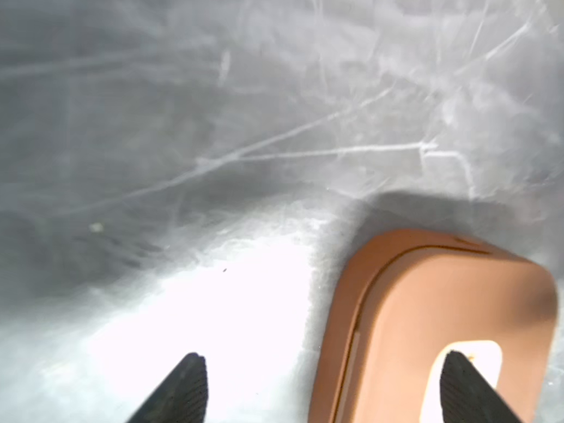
[request] how far in front of the tool tip is the brown case at (430, 289), along the approach
[reply] roughly 33mm
[request] Is the brown case at (430, 289) located at the right of the gripper, in this picture? Reply YES or NO.
[reply] YES
